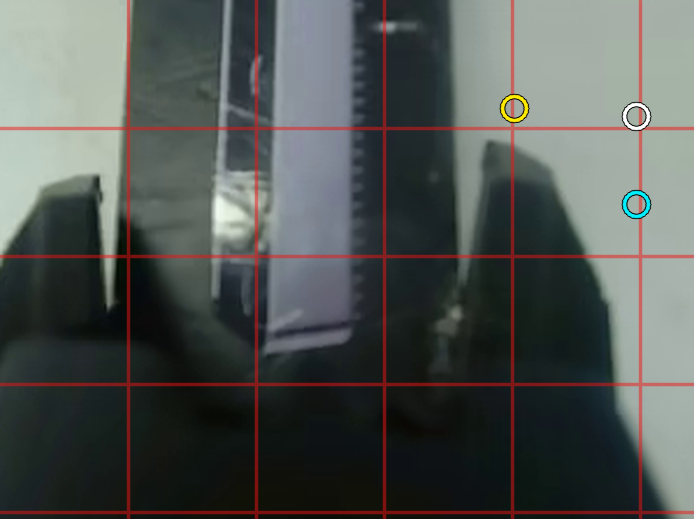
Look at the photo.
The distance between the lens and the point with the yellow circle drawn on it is 14cm.
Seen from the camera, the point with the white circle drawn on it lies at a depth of 15cm.
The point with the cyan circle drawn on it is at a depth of 14cm.
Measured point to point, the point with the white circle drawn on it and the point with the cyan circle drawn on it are 2cm apart.
